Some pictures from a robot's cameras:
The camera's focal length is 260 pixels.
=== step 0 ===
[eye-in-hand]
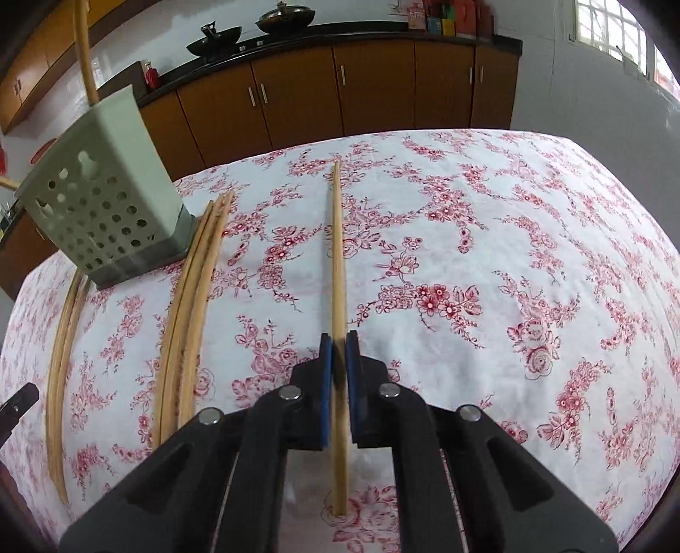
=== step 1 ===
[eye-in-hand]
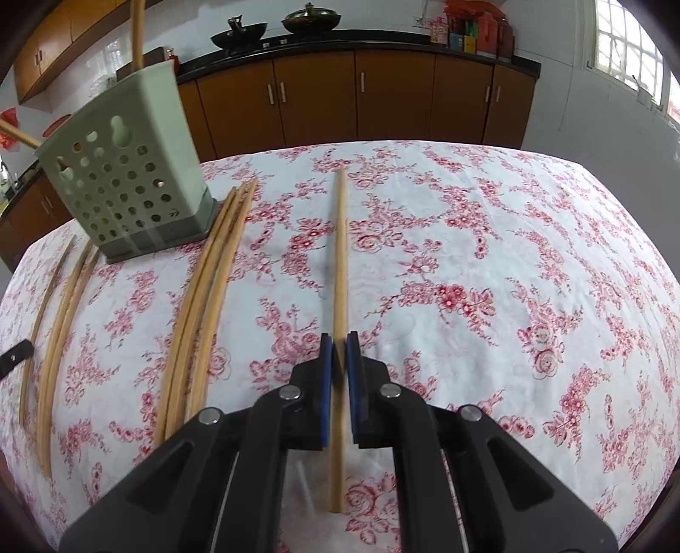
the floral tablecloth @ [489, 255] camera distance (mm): 168
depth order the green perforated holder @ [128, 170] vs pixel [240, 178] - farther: pixel [240, 178]
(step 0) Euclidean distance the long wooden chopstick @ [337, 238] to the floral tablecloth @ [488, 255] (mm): 106
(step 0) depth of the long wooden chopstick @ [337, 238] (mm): 177
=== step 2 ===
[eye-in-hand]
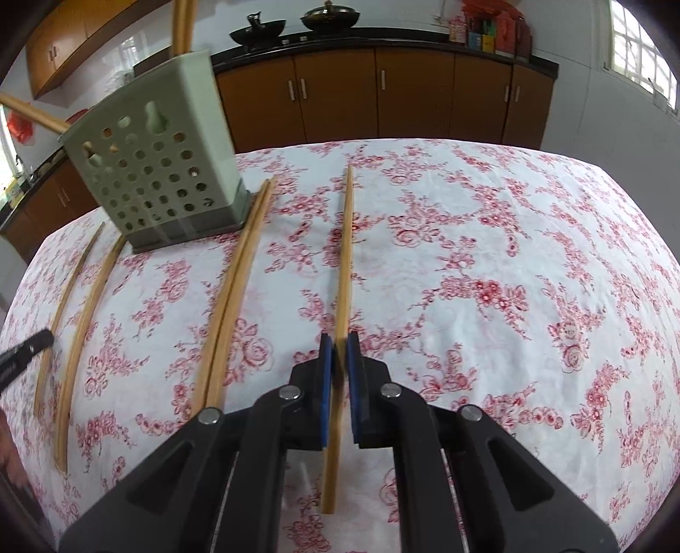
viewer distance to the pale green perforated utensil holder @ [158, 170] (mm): 143
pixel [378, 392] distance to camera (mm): 77
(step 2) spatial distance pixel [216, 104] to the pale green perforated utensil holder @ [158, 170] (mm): 65
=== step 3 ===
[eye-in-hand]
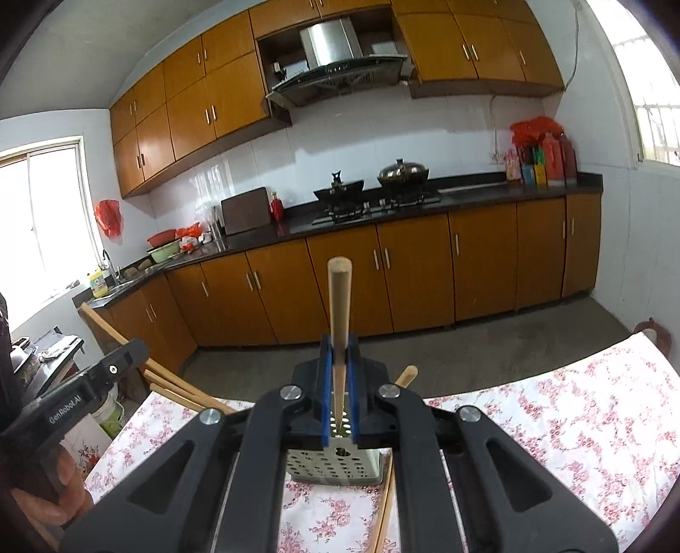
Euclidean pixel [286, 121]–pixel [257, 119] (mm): 288
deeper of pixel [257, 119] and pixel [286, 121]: pixel [286, 121]
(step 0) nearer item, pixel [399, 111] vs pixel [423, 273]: pixel [423, 273]
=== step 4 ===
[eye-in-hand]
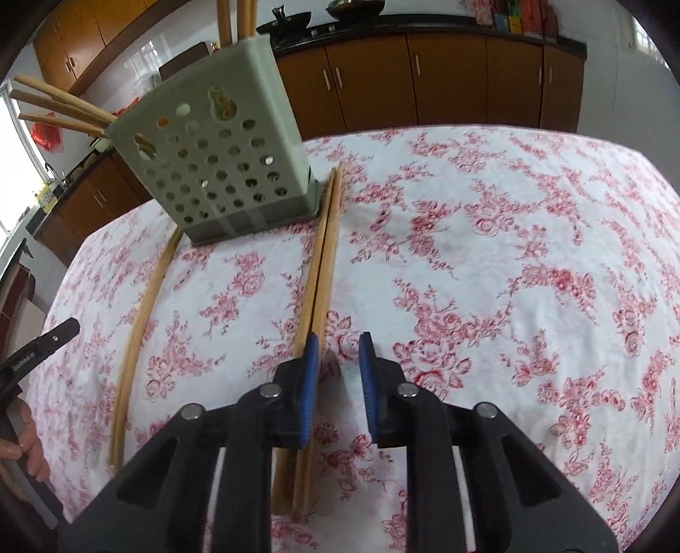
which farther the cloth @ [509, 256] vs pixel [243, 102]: cloth @ [509, 256]
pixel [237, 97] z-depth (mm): 117
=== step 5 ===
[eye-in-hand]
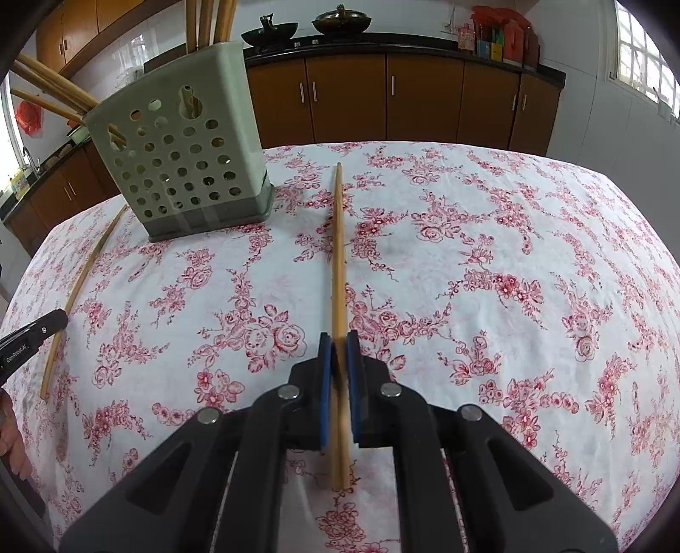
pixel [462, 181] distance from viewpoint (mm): 233
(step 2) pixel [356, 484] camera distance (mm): 88
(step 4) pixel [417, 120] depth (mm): 1136
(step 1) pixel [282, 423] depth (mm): 64
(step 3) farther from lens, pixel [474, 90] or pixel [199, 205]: pixel [199, 205]
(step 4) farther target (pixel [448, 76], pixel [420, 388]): pixel [448, 76]
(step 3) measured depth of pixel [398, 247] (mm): 1329
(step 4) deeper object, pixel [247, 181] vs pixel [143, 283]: pixel [143, 283]
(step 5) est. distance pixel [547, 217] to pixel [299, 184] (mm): 251
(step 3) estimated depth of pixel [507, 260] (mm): 1251
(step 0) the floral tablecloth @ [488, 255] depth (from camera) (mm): 157
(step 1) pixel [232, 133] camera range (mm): 1101
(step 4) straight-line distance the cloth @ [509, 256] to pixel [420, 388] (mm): 118
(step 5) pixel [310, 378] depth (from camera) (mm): 85
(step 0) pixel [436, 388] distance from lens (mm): 112
